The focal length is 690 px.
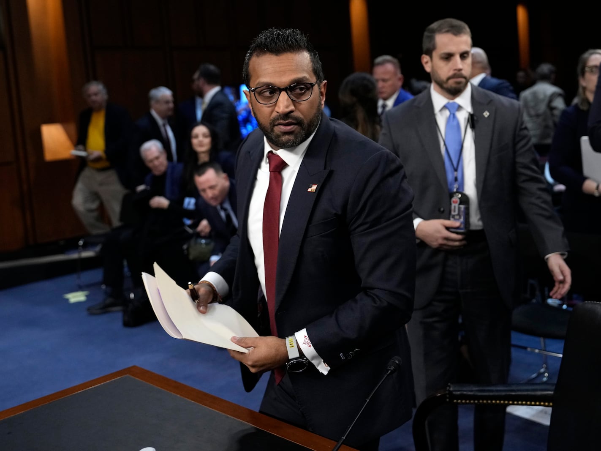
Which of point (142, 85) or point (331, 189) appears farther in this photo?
point (142, 85)

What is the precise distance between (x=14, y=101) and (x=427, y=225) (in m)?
5.93

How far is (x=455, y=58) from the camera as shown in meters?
2.45

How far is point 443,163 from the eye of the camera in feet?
8.07

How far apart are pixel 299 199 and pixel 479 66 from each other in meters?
3.50

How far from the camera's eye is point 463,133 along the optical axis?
98.9 inches

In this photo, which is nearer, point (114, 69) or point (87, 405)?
point (87, 405)

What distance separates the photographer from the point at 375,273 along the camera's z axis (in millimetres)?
1527

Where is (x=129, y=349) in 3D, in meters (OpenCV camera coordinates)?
(-1.13, 0.82, 4.55)

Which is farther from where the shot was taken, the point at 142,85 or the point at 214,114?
the point at 142,85

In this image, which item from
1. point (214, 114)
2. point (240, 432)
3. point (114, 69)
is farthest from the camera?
point (114, 69)

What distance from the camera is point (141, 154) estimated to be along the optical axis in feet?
19.0

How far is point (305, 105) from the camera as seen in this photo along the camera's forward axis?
1.54 metres

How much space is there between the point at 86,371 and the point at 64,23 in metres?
4.58

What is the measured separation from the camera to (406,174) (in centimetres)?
255

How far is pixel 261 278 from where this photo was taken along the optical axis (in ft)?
5.71

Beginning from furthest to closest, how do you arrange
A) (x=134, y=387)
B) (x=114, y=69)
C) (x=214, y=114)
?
(x=114, y=69) → (x=214, y=114) → (x=134, y=387)

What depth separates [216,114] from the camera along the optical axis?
6039 millimetres

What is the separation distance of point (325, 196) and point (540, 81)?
6.59 m

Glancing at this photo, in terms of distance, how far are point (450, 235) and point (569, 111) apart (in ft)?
6.58

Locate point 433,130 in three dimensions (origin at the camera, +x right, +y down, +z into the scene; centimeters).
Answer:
(49, -35, 249)

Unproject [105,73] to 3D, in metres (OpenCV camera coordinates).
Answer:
(-2.22, -1.73, 7.84)

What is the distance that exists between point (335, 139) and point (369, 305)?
406mm
